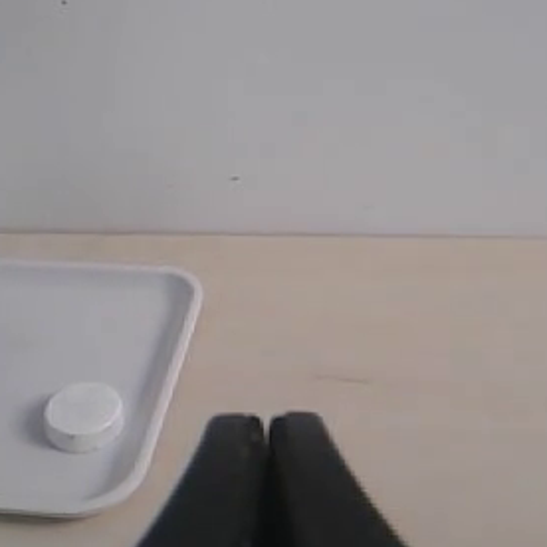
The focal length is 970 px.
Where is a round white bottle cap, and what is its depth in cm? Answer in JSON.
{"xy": [82, 413], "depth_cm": 50.6}
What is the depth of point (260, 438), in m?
0.107
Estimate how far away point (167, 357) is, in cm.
55.2
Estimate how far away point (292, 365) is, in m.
0.546
